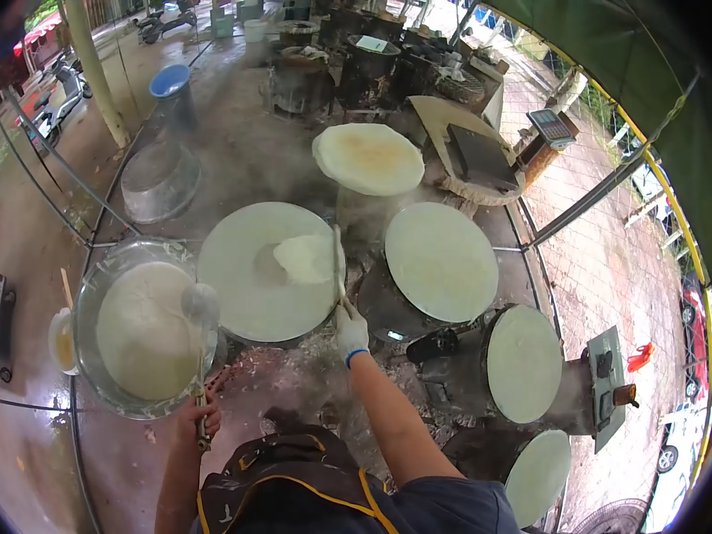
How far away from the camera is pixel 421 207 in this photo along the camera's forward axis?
82.2 centimetres

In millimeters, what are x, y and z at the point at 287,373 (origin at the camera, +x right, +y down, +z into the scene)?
(-350, 558, 1315)

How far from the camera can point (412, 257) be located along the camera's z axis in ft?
2.415

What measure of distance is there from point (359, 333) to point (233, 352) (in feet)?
3.357

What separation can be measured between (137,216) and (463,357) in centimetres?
169.2

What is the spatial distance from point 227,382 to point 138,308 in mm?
691

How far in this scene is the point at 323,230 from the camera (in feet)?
2.452

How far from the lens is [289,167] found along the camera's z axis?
6.544 ft

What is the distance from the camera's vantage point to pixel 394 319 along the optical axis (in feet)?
3.456

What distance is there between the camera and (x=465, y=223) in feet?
2.637

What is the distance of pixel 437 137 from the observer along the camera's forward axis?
1229 millimetres

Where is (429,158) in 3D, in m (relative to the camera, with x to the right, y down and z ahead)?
(0.434, -0.627, 1.467)

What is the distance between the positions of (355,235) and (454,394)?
33.68 inches

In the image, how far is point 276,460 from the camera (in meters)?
0.385

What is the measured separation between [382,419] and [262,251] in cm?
49.7

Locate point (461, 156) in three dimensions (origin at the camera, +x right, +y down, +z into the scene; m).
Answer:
(0.467, -0.480, 1.064)

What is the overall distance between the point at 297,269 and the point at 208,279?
0.238m

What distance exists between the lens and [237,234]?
676mm
